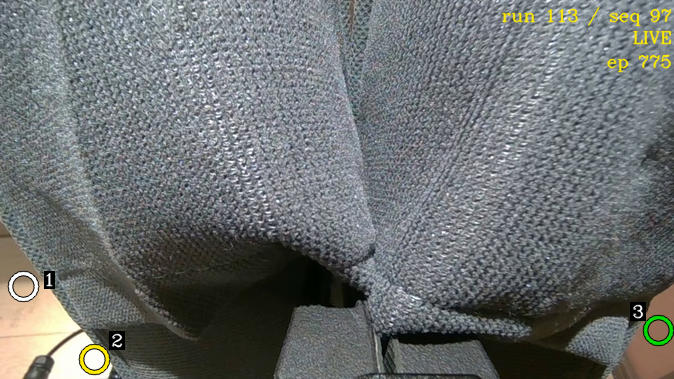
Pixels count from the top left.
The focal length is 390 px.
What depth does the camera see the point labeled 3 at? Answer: 596 mm
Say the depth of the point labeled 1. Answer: 803 mm
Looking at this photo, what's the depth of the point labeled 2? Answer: 702 mm
